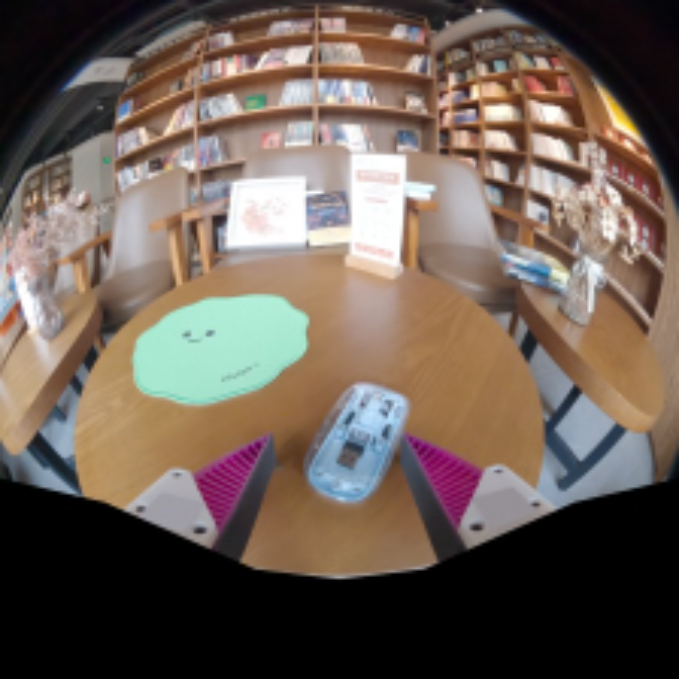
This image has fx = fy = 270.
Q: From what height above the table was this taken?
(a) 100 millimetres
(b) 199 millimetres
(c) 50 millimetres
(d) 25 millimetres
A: b
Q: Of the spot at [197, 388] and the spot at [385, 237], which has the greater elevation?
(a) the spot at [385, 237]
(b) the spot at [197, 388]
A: a
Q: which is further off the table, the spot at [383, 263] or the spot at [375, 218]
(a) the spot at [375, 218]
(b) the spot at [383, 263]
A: a
